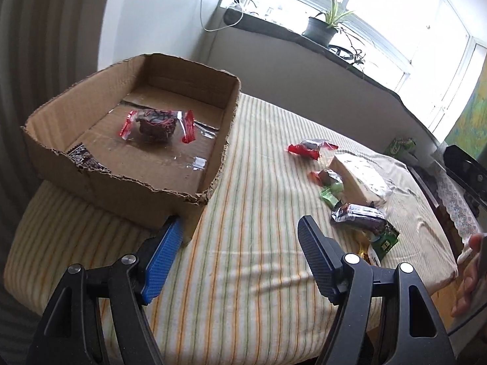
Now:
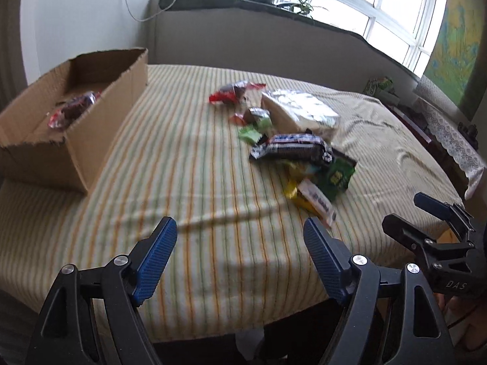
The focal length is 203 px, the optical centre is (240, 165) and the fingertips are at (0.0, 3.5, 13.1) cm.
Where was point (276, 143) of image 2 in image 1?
[353, 213]
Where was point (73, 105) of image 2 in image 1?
[158, 122]
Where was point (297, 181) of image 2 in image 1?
[363, 246]
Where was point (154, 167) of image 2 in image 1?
[260, 219]
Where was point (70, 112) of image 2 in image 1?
[154, 129]
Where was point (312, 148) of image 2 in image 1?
[379, 222]
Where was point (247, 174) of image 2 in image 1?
[330, 236]
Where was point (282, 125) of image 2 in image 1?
[351, 192]
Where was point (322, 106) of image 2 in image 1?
[378, 178]
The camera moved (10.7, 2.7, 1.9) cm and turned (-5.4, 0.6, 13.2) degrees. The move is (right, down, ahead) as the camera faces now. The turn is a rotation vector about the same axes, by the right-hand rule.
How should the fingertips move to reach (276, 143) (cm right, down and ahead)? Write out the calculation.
Match in image 1: (353, 213)
Lens distortion: too large to triangulate
Depth ≈ 20.3 cm
Right of the camera = (x − centre x) × depth / focal length = (276 − 240) × 20.3 / 203 = 3.6 cm
Down from the camera = (y − centre y) × depth / focal length = (143 − 165) × 20.3 / 203 = -2.2 cm
Offset = (right, down, depth) − fingertips = (3.6, -2.2, 20.3) − (0.0, 3.5, 13.1) = (3.6, -5.7, 7.2) cm
If I closed now, would that point be between the fingertips? no
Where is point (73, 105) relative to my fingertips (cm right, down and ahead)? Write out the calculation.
Match in image 1: (158, 122)
Lens distortion: too large to triangulate
Depth ≈ 17.9 cm
Right of the camera ≈ -20.7 cm
Down from the camera ≈ -7.5 cm
Offset = (right, down, depth) − fingertips = (-20.7, -7.5, 17.9) − (0.0, 3.5, 13.1) = (-20.7, -11.0, 4.8) cm
If I closed now, would that point be between the fingertips? no
